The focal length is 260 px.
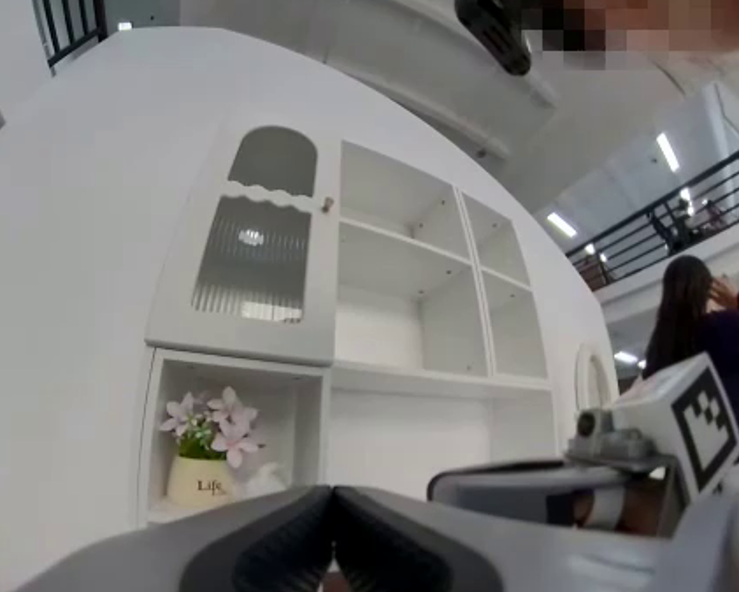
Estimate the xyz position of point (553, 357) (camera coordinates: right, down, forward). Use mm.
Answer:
(932, 266, 1206)

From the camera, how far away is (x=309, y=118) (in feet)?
3.643

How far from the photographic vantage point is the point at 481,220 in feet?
3.224

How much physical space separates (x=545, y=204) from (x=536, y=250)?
3926 mm

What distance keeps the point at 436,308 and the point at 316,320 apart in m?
0.486

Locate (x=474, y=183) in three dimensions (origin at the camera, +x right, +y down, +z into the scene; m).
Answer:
(0.620, -0.668, 1.544)

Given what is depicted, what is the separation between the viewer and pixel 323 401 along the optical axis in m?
0.393

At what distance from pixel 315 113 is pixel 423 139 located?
2.166 ft

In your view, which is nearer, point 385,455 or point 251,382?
point 251,382

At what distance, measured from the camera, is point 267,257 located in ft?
1.486

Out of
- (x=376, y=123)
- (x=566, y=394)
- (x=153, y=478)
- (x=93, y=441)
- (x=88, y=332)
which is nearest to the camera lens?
(x=153, y=478)

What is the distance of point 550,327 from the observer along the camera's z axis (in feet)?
4.247

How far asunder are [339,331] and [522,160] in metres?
5.973

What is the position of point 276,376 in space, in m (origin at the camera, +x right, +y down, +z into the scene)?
(-0.160, 0.137, 0.421)

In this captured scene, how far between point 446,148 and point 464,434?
1.600m

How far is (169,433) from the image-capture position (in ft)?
1.009

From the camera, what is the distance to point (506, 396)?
757mm

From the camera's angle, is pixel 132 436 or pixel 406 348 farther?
pixel 406 348

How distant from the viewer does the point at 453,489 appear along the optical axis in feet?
0.390

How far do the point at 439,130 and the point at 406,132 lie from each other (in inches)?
164.89

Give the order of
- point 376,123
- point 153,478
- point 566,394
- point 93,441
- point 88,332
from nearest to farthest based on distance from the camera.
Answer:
1. point 153,478
2. point 93,441
3. point 88,332
4. point 566,394
5. point 376,123

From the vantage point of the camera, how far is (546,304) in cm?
136.8

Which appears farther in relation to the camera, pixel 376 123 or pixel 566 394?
pixel 376 123
